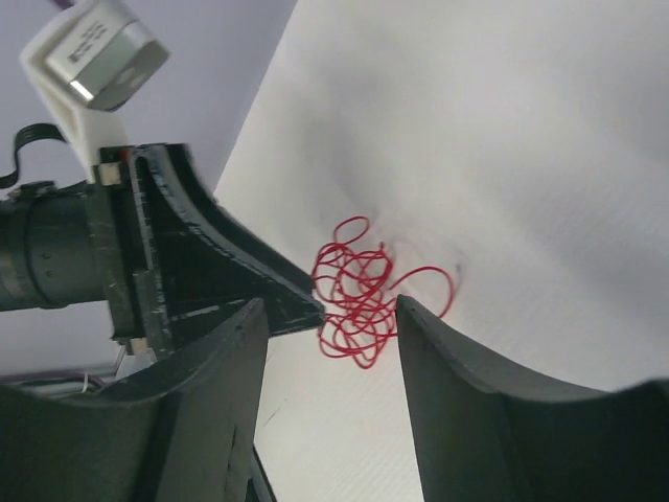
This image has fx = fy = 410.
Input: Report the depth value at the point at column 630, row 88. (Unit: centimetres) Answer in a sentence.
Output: Relative to the camera, the point at column 630, row 88 sits at a depth of 18.2 cm.
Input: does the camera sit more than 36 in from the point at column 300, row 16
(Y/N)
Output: N
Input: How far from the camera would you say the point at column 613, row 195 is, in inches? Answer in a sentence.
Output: The camera sees the point at column 613, row 195 at a depth of 7.3 in.
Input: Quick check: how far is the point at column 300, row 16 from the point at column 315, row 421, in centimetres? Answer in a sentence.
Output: Between the point at column 300, row 16 and the point at column 315, row 421, the distance is 35.6 cm.
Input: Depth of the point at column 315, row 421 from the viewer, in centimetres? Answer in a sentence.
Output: The camera is separated from the point at column 315, row 421 by 32.8 cm.
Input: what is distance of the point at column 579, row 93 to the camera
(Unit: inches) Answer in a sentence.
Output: The camera is separated from the point at column 579, row 93 by 7.7 in.
